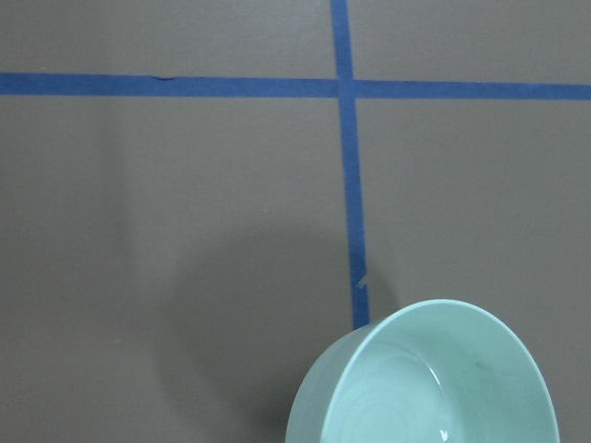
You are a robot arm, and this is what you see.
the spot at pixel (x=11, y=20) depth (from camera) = 211 mm.
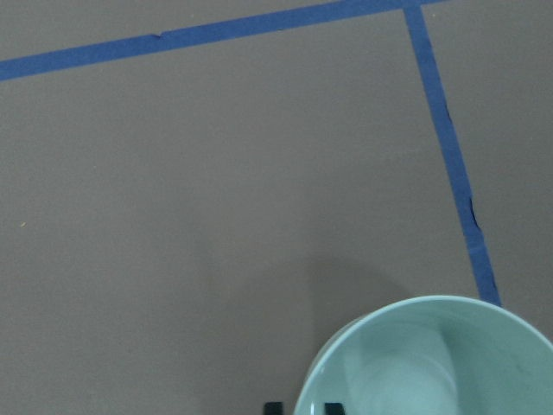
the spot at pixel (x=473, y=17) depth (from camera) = 216 mm.
